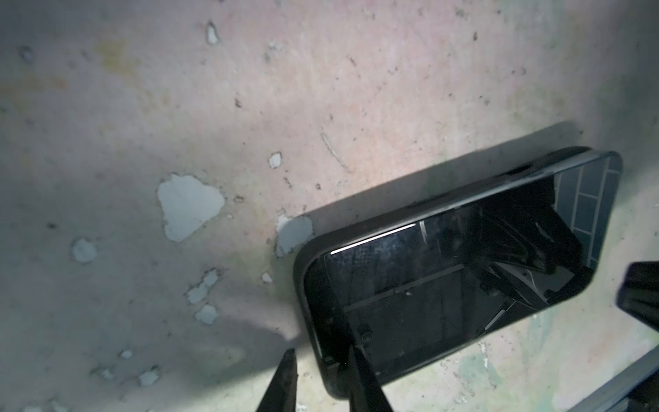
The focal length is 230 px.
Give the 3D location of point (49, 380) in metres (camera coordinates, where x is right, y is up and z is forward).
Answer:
(-0.088, -0.047, 0.075)

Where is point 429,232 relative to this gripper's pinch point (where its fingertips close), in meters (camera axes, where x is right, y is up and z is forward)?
(0.045, 0.048, 0.000)

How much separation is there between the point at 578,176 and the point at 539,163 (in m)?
0.016

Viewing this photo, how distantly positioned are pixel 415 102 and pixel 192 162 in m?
0.080

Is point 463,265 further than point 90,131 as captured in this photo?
Yes

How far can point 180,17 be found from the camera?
0.062m

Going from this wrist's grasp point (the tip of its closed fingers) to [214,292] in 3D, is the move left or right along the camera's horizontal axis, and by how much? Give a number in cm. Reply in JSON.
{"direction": "left", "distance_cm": 3.7}

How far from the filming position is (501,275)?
0.107 m

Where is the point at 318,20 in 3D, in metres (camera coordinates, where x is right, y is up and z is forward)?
(-0.001, 0.059, 0.071)

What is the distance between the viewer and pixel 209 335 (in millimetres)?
86

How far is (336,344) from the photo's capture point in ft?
0.309

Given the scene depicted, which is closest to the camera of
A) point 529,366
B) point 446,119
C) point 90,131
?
point 90,131

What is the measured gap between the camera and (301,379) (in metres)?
0.103

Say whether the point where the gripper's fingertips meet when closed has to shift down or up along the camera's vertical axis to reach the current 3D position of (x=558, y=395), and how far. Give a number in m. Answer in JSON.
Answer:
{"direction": "down", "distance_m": 0.072}

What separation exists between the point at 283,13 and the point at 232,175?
4.7cm

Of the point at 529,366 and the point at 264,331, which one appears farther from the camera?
the point at 529,366

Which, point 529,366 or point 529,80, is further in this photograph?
point 529,366

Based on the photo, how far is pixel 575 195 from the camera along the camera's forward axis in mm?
102

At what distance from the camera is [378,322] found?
9.7 cm

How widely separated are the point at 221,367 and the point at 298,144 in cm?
8.4

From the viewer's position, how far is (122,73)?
6.1cm

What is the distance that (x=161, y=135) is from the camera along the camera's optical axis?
0.220 ft

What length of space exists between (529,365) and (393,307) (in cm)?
13.6

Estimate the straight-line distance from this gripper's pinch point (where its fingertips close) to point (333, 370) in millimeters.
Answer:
9

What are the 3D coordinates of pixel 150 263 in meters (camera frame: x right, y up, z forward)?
(-0.055, -0.011, 0.074)

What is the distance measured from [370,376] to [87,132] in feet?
0.349

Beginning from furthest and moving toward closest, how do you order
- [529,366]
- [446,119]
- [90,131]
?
[529,366] > [446,119] > [90,131]
